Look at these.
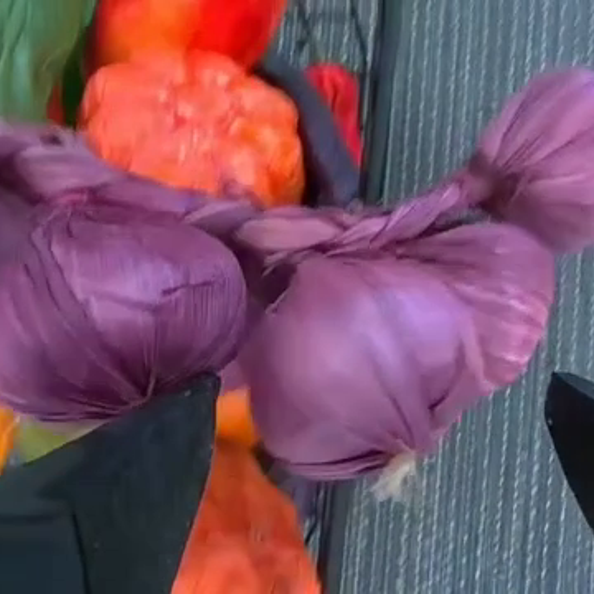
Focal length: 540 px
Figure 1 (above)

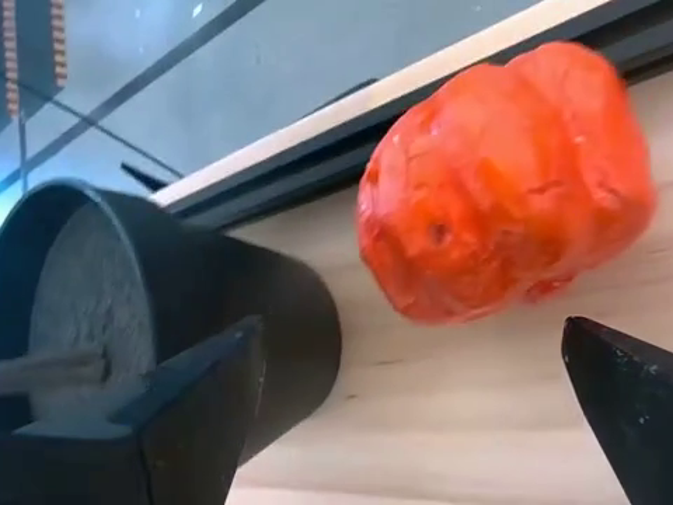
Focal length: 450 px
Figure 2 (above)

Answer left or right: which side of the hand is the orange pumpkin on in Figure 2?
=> right
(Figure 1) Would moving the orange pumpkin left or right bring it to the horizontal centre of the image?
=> right
